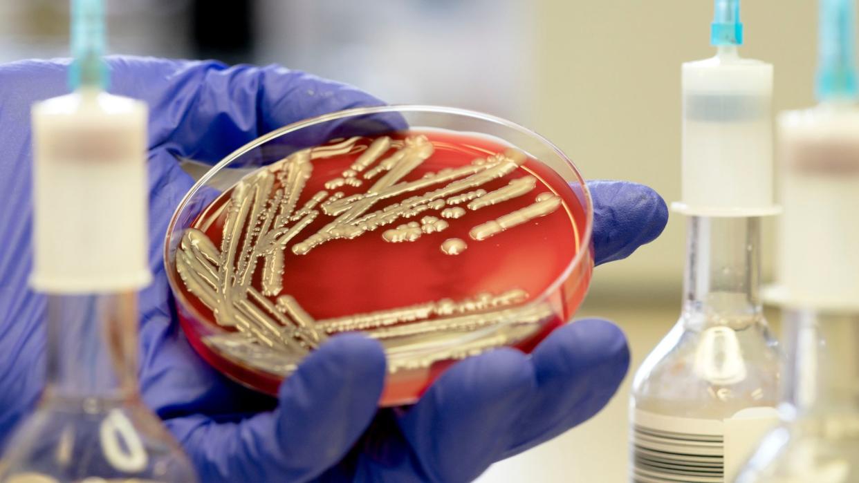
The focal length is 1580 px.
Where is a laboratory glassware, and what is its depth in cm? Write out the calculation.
Position in the image: (382, 242)
Edges: (169, 270), (591, 219)
Apparent size = sqrt((591 - 169)**2 + (270 - 219)**2) = 425 px
Physical size ~ 9.0 cm
Distance from the camera = focal length * physical size / apparent size = 1580 * 9.0 / 425 = 33.5 cm
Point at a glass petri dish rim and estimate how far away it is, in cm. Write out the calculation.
Position in the image: (390, 108)
Edges: (191, 187), (586, 184)
Apparent size = sqrt((586 - 191)**2 + (187 - 184)**2) = 395 px
Physical size ~ 8.5 cm
Distance from the camera = focal length * physical size / apparent size = 1580 * 8.5 / 395 = 34.0 cm
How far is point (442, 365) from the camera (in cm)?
28.2
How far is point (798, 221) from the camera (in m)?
0.24
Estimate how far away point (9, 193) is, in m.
0.35
